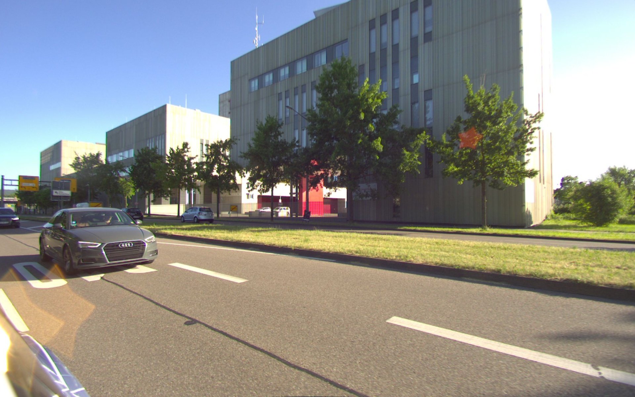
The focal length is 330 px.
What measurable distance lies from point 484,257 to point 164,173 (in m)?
46.8

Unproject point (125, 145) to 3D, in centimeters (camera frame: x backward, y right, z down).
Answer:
(-7971, -4526, -1231)

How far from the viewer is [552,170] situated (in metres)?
37.3

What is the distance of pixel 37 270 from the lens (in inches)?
304

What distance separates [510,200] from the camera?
2525 cm

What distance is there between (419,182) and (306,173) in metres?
10.4

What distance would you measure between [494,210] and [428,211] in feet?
17.6

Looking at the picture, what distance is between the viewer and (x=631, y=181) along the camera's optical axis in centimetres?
6255

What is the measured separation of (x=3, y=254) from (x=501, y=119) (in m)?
22.7

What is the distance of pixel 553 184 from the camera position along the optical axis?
3715 cm

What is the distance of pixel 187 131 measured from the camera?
68.5 m

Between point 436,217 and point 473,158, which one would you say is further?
point 436,217

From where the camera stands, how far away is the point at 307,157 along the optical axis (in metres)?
27.6

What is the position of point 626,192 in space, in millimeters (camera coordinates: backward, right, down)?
(-24826, 23622, -371)

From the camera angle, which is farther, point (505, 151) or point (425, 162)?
point (425, 162)

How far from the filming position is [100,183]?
70.9m

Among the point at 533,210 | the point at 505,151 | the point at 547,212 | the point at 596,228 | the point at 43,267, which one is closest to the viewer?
the point at 43,267

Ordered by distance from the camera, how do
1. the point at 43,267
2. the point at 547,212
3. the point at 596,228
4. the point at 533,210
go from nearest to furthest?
the point at 43,267 → the point at 596,228 → the point at 533,210 → the point at 547,212

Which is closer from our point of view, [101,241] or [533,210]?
[101,241]

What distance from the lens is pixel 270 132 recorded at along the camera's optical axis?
3302 centimetres

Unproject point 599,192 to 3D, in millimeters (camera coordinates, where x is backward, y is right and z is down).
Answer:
(-25406, 22111, -364)

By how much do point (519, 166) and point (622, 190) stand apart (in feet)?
36.7

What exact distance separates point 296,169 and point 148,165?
108 feet
